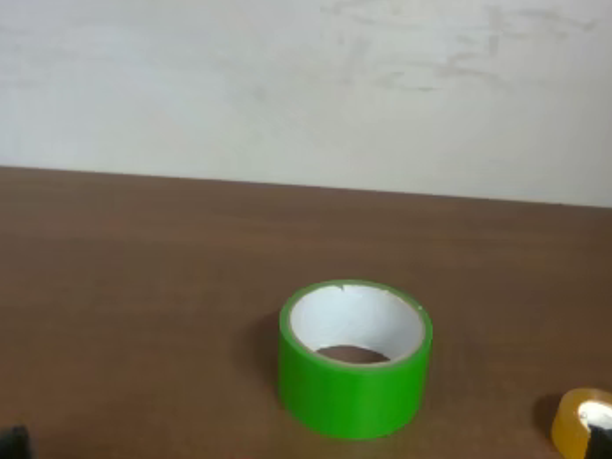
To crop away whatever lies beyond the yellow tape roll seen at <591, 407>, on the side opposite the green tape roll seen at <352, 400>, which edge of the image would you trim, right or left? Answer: right
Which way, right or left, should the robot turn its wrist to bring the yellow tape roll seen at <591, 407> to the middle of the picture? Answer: right
